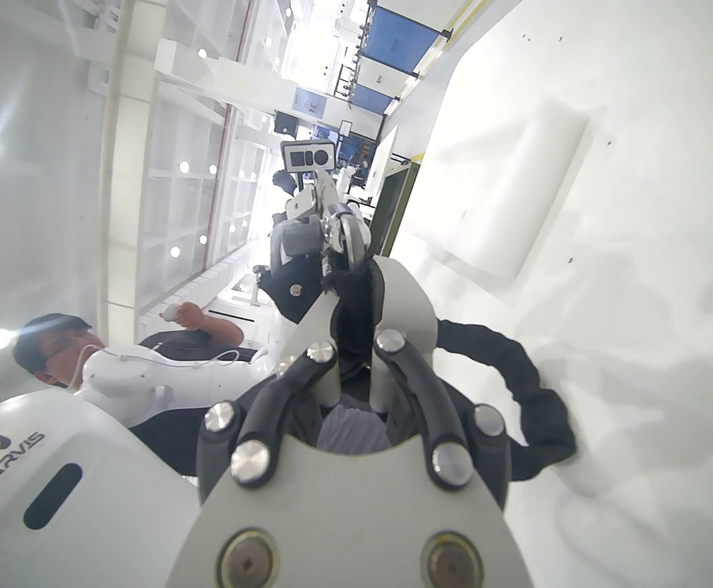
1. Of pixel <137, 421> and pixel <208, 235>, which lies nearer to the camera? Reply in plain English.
Closer: pixel <137, 421>
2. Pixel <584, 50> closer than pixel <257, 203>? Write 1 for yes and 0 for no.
1
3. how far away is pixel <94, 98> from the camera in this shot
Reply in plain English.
It's about 3.16 m away.
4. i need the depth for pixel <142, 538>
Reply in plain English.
The camera is 0.25 m from pixel <142, 538>.
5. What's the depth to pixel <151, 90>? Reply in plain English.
It's 3.45 m away.
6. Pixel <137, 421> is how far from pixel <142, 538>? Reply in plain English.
Around 0.27 m, point to point.
